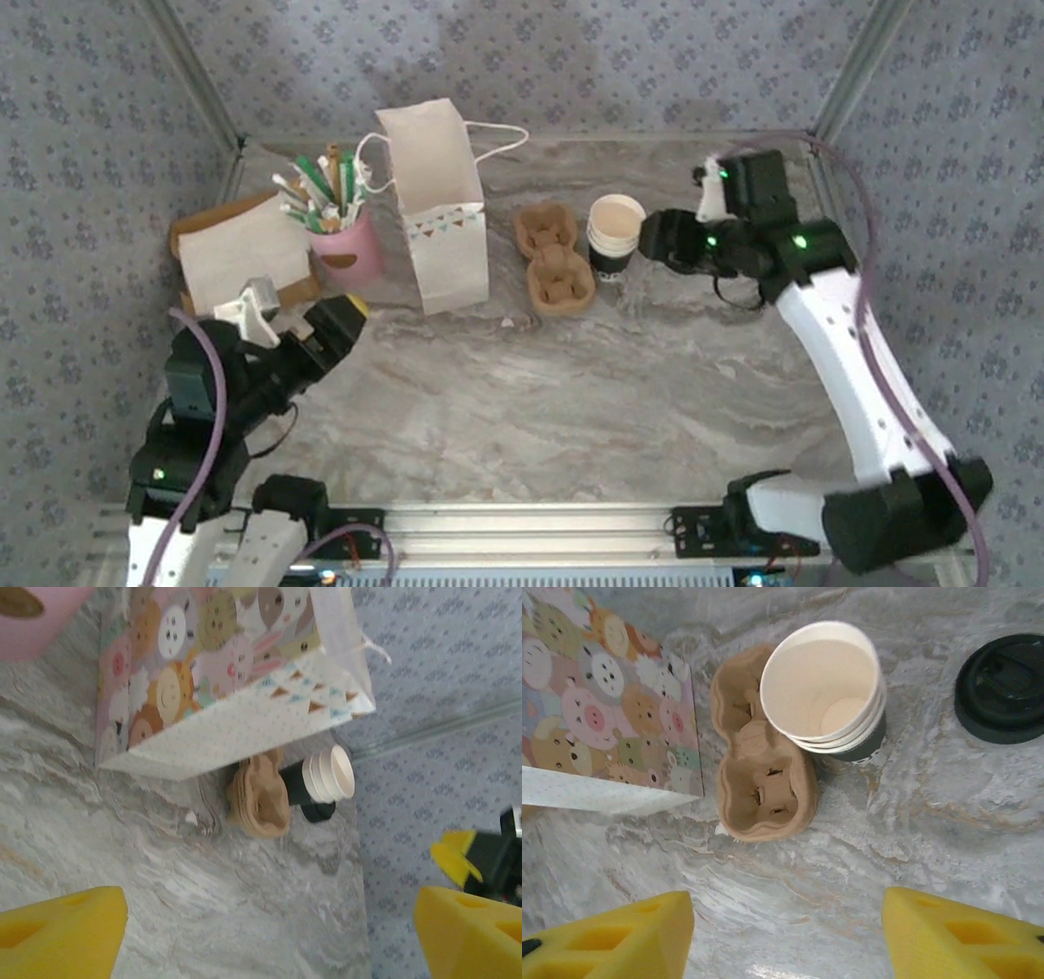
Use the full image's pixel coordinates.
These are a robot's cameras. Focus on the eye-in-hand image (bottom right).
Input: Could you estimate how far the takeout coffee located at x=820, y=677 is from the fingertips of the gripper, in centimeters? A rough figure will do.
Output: 22 centimeters
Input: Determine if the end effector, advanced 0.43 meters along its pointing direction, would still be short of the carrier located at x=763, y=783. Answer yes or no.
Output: no
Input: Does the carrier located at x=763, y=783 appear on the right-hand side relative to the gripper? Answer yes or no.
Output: no
